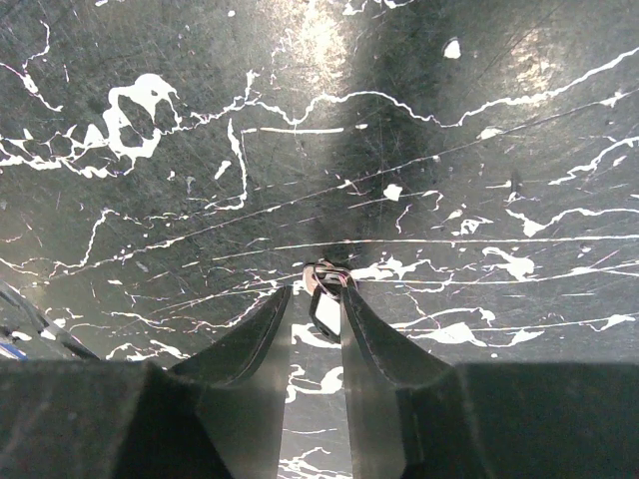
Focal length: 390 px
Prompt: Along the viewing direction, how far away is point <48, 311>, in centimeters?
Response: 26.1 centimeters.

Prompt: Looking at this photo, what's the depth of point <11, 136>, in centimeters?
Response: 16.5 centimeters.

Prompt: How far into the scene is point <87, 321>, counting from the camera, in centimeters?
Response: 25.8 centimeters.

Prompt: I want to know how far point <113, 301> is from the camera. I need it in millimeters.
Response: 233 millimeters.

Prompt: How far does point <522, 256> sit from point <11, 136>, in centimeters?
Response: 21.3 centimeters.

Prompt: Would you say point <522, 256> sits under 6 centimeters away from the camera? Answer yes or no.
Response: No.

